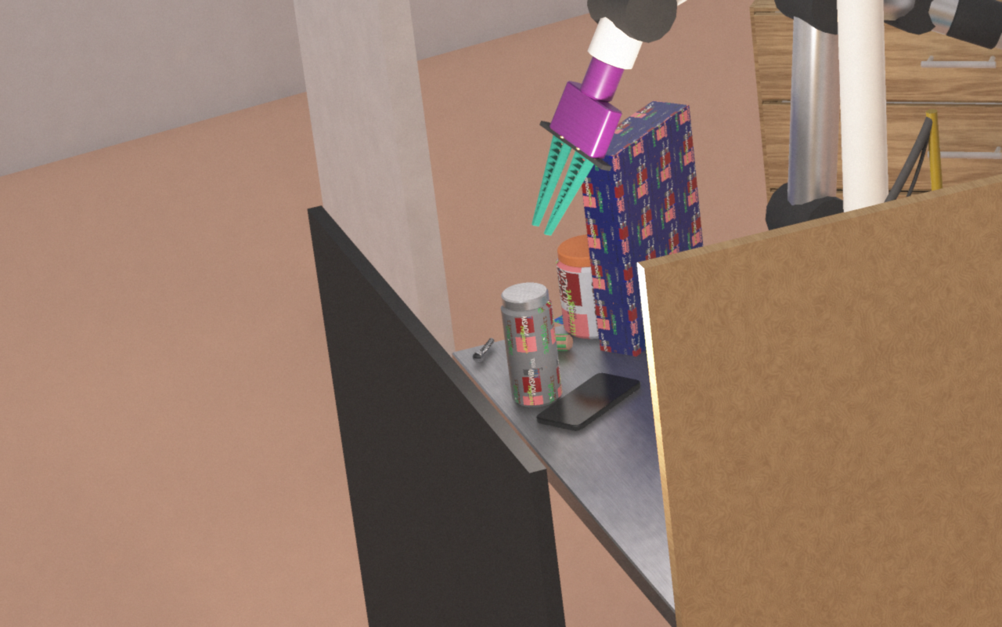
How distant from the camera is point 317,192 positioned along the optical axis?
25.184ft

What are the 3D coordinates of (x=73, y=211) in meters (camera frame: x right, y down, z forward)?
(-0.913, -0.218, 7.740)

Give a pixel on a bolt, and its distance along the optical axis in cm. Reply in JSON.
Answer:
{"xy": [481, 353], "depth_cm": 486.3}

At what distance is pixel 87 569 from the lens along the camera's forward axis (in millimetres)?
6201

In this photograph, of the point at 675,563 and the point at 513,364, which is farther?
the point at 513,364

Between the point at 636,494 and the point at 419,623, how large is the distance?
1.343 feet

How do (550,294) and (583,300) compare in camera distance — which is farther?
(550,294)

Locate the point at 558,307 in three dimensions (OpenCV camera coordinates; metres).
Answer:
(0.111, -0.011, 6.981)

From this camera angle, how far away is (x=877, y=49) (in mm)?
4481

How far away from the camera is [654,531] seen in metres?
4.36

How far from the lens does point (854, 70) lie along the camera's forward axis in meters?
4.49

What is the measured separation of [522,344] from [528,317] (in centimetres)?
3.9

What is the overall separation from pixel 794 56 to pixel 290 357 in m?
2.41

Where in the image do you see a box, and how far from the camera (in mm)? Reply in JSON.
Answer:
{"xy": [639, 215], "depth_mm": 4781}

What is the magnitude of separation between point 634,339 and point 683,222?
0.600ft

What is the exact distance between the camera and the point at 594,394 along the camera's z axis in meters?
4.71

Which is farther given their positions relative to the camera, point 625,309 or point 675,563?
point 625,309

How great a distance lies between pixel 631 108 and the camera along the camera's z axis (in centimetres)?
791.6

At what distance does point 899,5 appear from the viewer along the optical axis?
4825 millimetres
